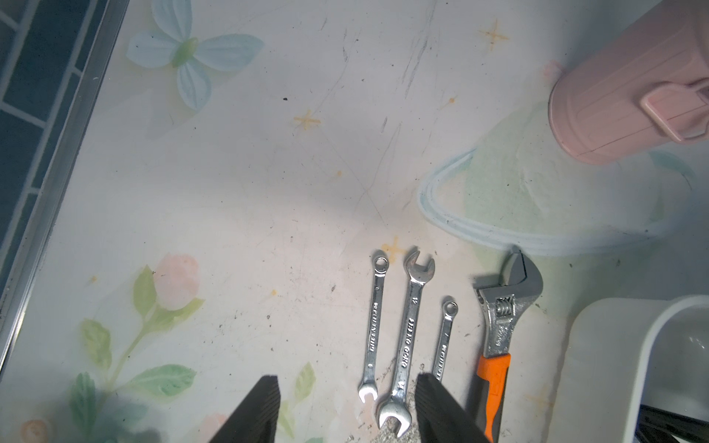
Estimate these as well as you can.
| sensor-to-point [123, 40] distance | 23 centimeters. |
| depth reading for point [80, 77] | 22 centimeters. |
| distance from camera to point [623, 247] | 24 centimeters. |
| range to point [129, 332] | 21 centimeters. |
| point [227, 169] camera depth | 22 centimeters. |
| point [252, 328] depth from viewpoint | 22 centimeters. |
